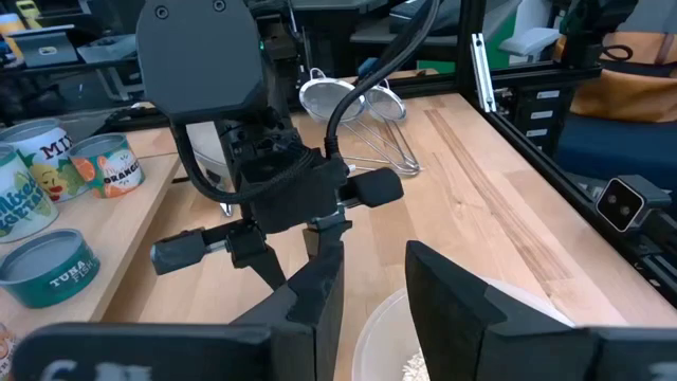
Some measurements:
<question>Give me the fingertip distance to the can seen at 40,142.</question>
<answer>0.449 m</answer>
